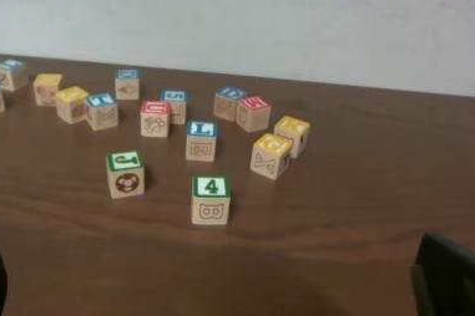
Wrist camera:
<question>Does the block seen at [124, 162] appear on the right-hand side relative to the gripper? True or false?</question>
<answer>false</answer>
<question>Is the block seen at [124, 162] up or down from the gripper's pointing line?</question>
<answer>down</answer>
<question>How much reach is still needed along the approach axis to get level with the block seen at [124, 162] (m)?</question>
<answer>~0.244 meters</answer>
